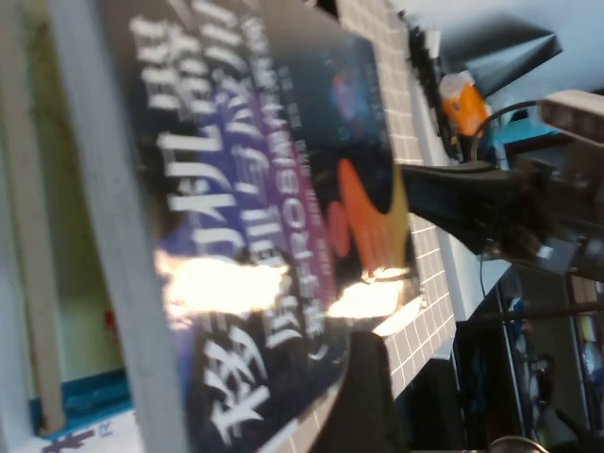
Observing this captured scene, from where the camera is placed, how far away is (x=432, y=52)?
1.168m

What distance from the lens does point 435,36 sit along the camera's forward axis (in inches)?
46.33

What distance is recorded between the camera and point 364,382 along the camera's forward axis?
0.292ft

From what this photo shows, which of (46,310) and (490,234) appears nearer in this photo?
(46,310)

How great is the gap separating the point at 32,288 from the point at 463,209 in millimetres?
261

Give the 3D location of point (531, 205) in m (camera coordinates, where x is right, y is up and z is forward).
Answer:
(0.147, 0.018, 0.361)

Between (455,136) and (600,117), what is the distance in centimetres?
87.4

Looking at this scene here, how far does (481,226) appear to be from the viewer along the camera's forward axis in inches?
14.61

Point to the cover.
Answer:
(265,190)

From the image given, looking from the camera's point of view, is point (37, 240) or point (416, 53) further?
point (416, 53)

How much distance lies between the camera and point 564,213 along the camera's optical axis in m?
0.356

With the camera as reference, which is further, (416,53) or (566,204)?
(416,53)

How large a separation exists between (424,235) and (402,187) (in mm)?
522

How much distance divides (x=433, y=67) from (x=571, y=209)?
2.869 feet

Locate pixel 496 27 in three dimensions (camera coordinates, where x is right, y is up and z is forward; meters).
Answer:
(0.456, 0.474, 1.321)

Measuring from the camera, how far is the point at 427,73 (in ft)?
3.795

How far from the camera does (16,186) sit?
0.220 m

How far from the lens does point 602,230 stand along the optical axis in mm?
361
